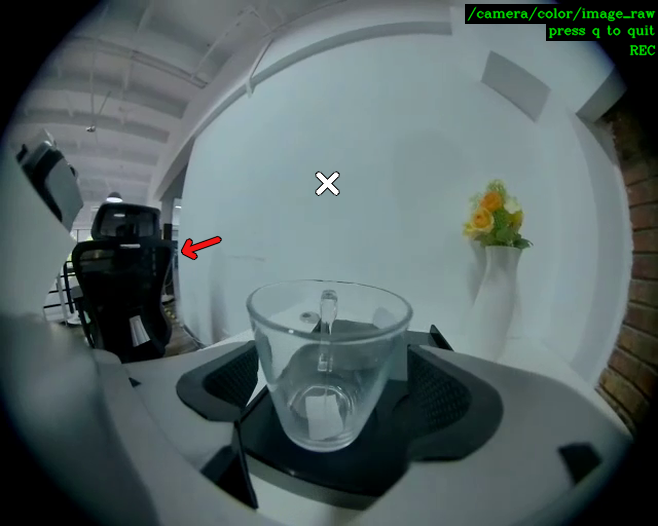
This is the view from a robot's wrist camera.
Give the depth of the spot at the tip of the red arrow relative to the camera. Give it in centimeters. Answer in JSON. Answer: {"estimate_cm": 109.4}
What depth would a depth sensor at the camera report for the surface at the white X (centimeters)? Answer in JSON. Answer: {"estimate_cm": 46.7}
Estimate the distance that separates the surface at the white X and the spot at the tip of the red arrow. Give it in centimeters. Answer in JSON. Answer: {"estimate_cm": 143.6}
